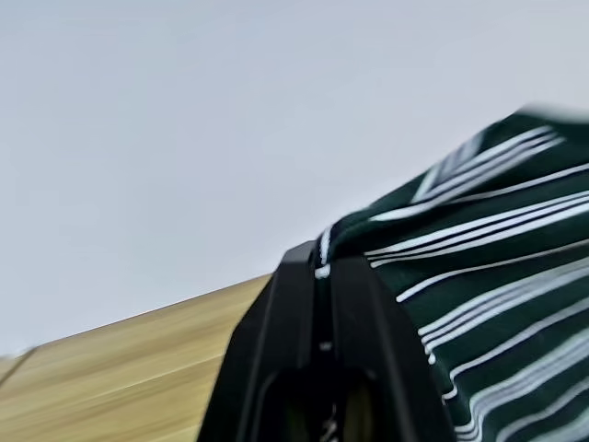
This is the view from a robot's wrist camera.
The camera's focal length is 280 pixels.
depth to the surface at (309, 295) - 7 centimeters
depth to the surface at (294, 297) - 7 centimeters
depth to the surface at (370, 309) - 6 centimeters
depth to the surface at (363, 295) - 7 centimeters
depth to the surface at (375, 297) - 7 centimeters
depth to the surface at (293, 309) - 6 centimeters
